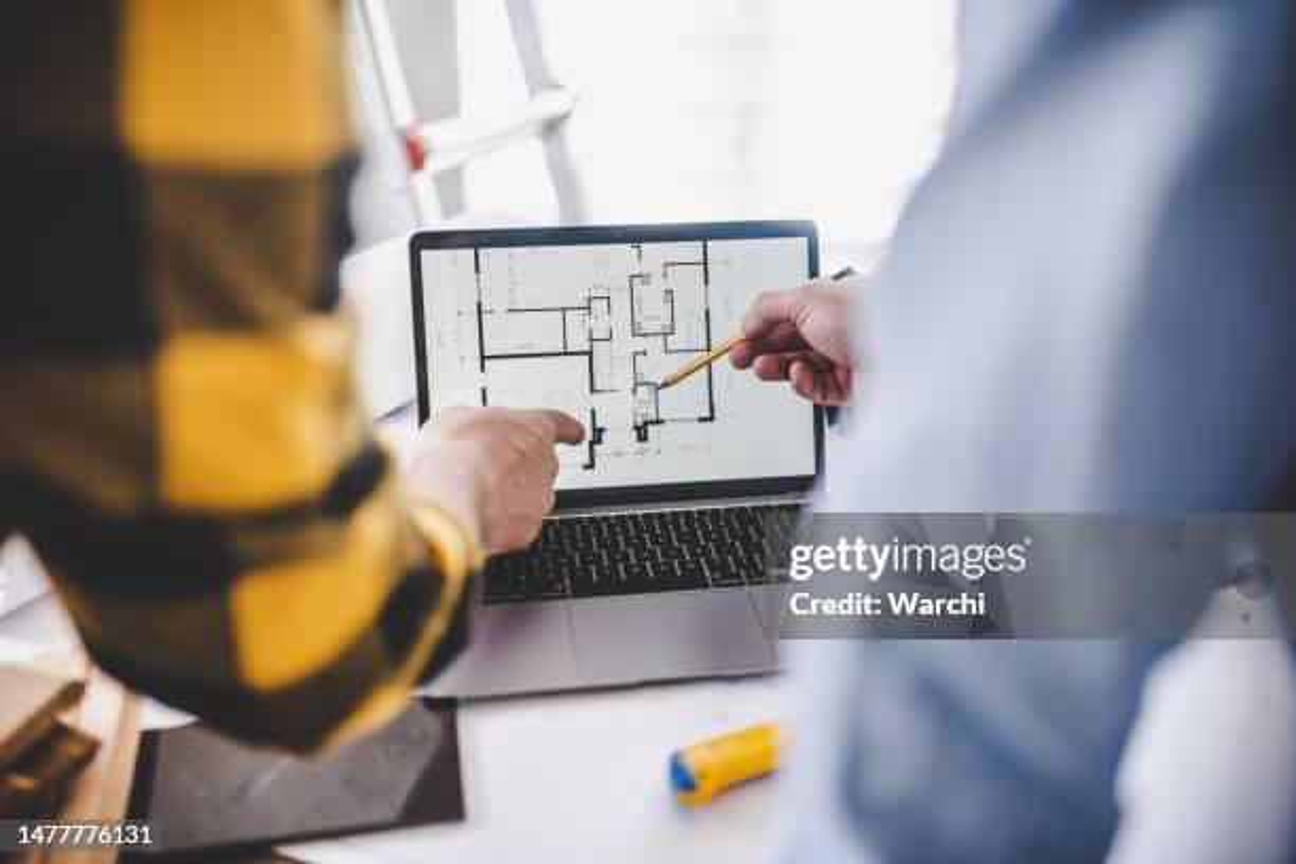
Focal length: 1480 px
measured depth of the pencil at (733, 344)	104 centimetres
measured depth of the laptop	107 centimetres
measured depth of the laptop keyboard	99 centimetres
